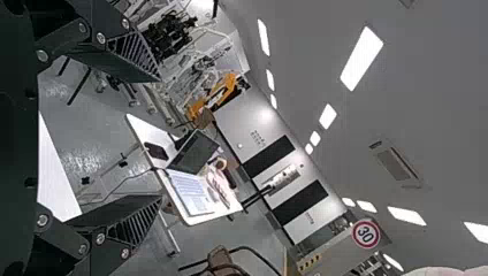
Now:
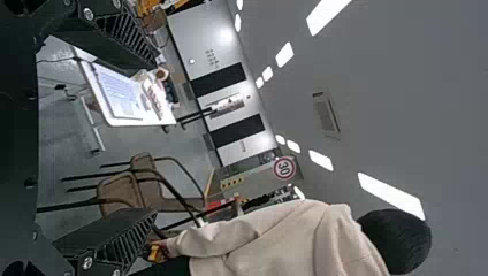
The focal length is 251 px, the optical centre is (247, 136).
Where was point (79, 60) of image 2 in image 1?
[156, 169]
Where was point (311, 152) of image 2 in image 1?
[391, 209]
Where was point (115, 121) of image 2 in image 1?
[192, 219]
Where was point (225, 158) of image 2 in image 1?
[294, 235]
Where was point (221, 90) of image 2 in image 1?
[273, 165]
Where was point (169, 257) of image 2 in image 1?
out of view
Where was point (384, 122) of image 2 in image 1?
[472, 154]
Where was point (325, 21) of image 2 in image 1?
[360, 74]
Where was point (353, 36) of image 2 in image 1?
[395, 78]
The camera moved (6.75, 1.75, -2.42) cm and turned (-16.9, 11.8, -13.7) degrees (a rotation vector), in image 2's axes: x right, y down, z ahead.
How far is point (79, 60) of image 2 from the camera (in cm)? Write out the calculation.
In image 1: (156, 169)
Lens distortion: small
Without the rotation = (156, 169) rotated by (16.9, -11.8, 13.7) degrees = (93, 62)
Parallax in x = 93 − 79 = 14 px
Pixels from centre = 93 − 247 = -154 px
Depth = (focal length × move right − pixels from centre × move ahead) / parallax = (251 × 6.75 − (-154) × (-2.42)) / 14 = (1694.25 − 372.68) / 14 = 1321.57 / 14 = 94.4 cm
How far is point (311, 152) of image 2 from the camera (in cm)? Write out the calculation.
In image 1: (391, 209)
Lens distortion: small
Without the rotation = (391, 209) rotated by (16.9, -11.8, 13.7) degrees = (314, 153)
Parallax in x = 314 − 311 = 3 px, too small to triangulate
Depth ≈ 607.2 cm
